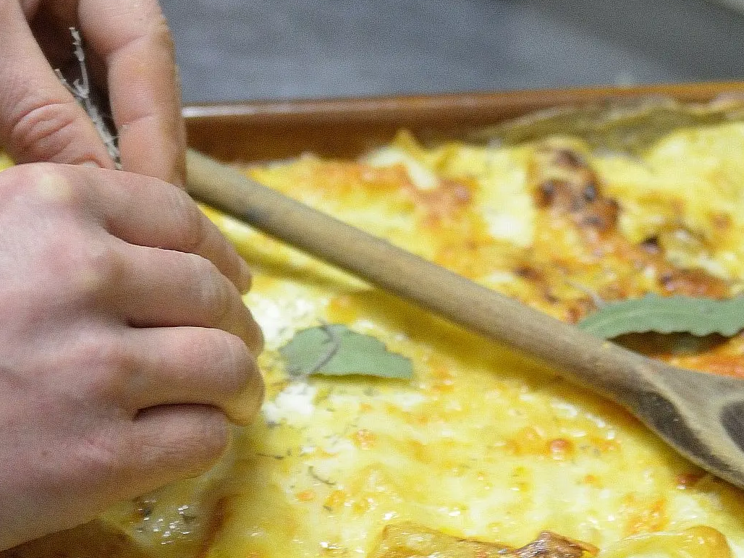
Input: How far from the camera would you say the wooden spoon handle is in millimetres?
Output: 451 millimeters.
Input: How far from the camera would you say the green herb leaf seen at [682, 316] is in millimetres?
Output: 468 millimeters.
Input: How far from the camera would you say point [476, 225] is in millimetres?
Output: 509 millimeters.
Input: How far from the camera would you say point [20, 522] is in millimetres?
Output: 354 millimeters.
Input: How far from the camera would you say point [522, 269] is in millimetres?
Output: 487 millimeters.
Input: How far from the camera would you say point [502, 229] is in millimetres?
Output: 510 millimeters.
